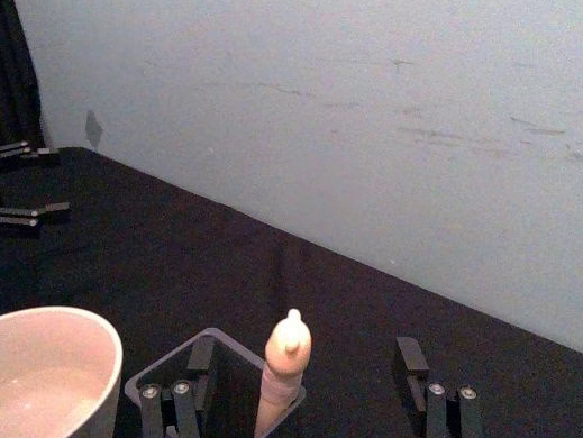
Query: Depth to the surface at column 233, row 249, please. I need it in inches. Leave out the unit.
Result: 20.4
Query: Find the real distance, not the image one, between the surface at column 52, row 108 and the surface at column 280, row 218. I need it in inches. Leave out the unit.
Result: 24.5
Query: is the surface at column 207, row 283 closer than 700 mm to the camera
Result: Yes
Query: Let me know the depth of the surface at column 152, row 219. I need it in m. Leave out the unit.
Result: 0.587
